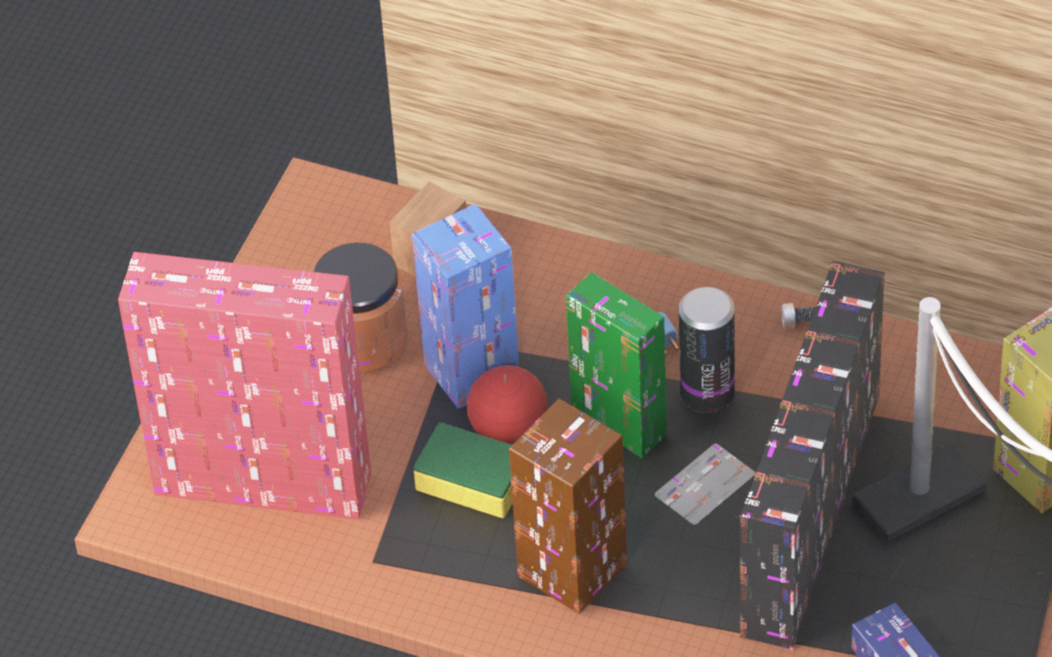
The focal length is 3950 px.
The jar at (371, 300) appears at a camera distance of 12 ft.
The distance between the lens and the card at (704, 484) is 12 ft.
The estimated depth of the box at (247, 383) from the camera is 12 ft.
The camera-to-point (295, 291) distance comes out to 12 ft.
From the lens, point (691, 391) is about 12 ft away.
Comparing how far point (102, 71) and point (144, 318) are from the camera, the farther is point (102, 71).
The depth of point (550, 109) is 14 ft.
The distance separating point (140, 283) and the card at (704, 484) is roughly 2 ft.
